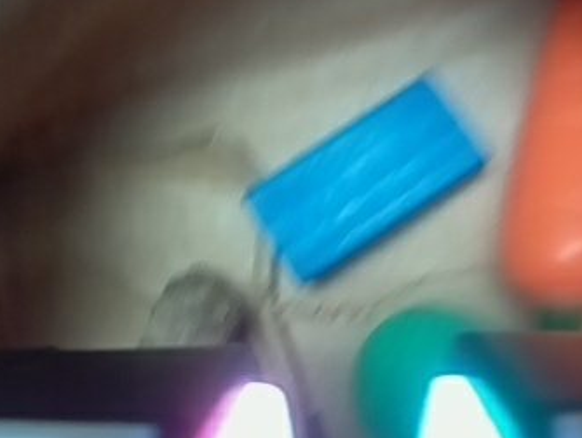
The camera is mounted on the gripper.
(1) Width of the blue block please.
Solution: About 3.1 centimetres across.
(2) What depth would a depth sensor at the camera report for the blue block?
Solution: 15.4 centimetres or so.
(3) distance the toy carrot @ (574,147) and the blue block @ (366,177)
Solution: I'd say 5.2 centimetres.
